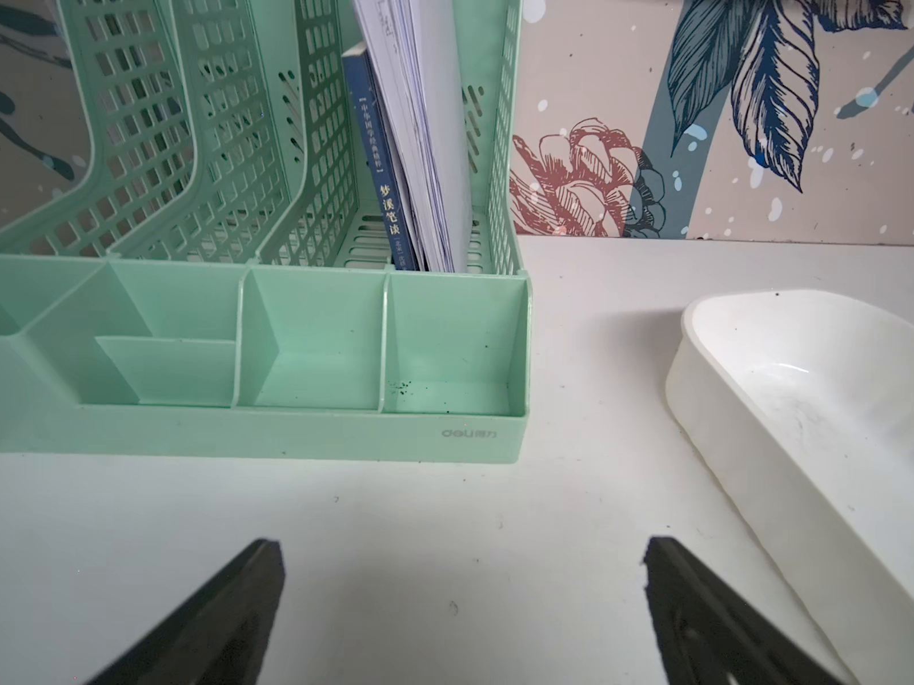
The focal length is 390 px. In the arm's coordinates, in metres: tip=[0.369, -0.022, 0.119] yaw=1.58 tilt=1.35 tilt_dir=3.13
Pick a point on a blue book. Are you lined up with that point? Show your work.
Blue book: pixel (367, 101)
Going straight down, the gripper lands at: (451, 673)
Gap right in the image ≈ -0.048 m
Gap up in the image ≈ 0.160 m
Image right, in the arm's axes = (cos(yaw), sin(yaw)) = (cos(1.58), sin(1.58)) = (-0.009, 1.000)
Image up, in the arm's axes = (-sin(yaw), cos(yaw)) = (-1.000, -0.009)
Move = gap right · image right + gap up · image up = -0.048 · (-0.009, 1.000) + 0.160 · (-1.000, -0.009) = (-0.160, -0.049) m
Target = tip + move = (0.369, -0.022) + (-0.160, -0.049) = (0.209, -0.071) m
Distance to move = √((-0.160)² + (-0.049)²) = 0.167 m
Lined up (within 0.02 m)? 0.167 ≥ 0.02, so no
